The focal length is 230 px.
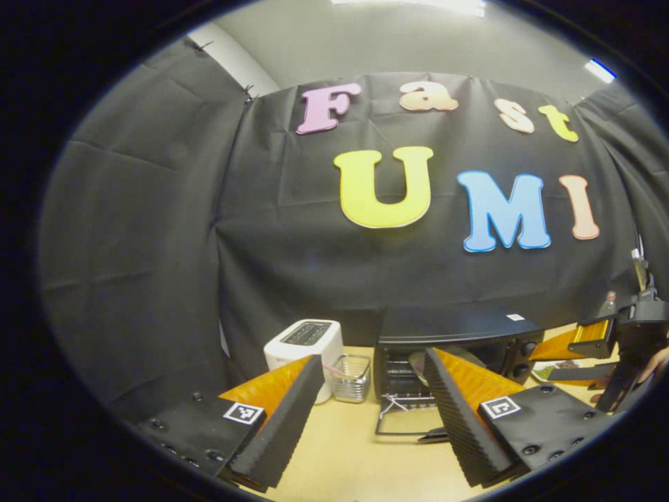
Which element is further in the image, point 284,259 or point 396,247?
point 284,259

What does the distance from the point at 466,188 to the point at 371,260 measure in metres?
0.44

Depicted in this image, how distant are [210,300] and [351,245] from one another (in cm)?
57.1

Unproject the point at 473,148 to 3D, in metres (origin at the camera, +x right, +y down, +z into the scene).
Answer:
(0.516, -0.455, 0.649)

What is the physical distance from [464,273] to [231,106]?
1.46 m

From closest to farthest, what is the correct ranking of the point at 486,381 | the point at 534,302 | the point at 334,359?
the point at 486,381 → the point at 334,359 → the point at 534,302

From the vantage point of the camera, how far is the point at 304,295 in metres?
0.77

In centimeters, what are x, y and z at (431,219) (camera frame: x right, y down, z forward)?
(31.3, -11.6, 66.8)

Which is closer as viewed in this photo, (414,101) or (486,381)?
(486,381)

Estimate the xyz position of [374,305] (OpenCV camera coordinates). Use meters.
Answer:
(0.129, 0.203, 0.706)

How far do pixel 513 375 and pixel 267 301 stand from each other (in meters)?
0.83

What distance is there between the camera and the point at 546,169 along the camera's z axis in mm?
537

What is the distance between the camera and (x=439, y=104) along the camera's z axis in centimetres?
71.1

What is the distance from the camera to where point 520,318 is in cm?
33.5

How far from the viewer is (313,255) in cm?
75.6

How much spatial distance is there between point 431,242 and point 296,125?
0.86m

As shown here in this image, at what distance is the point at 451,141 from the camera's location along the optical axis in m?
0.68

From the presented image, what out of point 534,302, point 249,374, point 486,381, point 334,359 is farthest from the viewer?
point 249,374

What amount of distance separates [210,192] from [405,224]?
2.524 ft

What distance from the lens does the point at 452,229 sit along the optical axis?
64.4cm

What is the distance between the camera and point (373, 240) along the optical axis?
0.71m

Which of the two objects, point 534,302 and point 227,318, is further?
point 227,318

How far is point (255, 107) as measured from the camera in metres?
1.01
